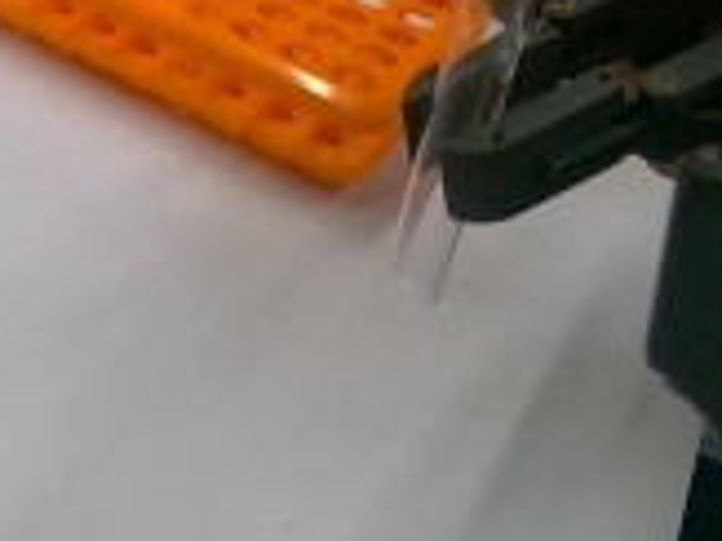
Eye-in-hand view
The distance from the camera to the point at <613, 401> is 34.1 cm.
Given the point at <205, 197> and the tube @ <462, 95>, the farther one from the lens is the point at <205, 197>.
Between the tube @ <462, 95> and the point at <613, 401>, the distance is 16.6 cm.
